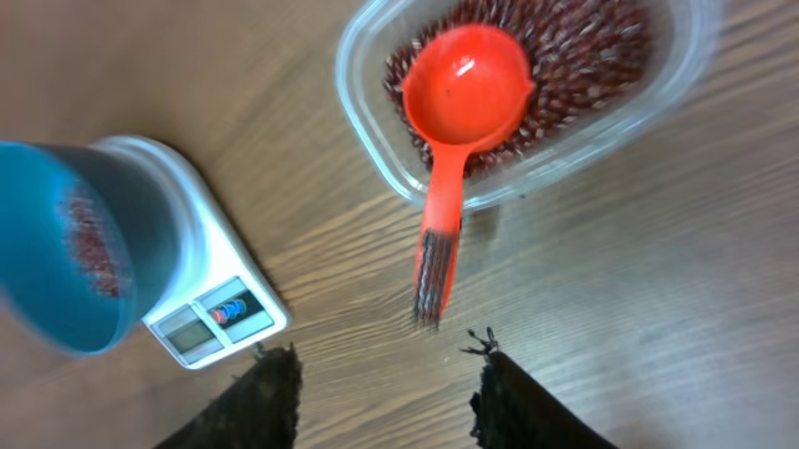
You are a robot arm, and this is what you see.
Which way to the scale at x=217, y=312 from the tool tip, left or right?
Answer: left
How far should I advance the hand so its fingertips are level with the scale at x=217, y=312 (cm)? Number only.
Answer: 23.0
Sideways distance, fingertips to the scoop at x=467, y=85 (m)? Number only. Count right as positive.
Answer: 0.040
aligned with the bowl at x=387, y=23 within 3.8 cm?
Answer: No.
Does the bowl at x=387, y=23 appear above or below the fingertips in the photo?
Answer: Above.
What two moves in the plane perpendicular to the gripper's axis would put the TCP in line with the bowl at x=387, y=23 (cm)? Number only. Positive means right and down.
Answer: -0.5, -7.8
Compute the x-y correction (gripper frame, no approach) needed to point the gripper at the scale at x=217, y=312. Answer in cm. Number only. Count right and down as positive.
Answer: -16.6, 15.8
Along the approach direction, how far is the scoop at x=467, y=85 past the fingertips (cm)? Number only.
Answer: 17.3
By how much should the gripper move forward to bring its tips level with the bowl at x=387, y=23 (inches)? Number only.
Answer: 6.1
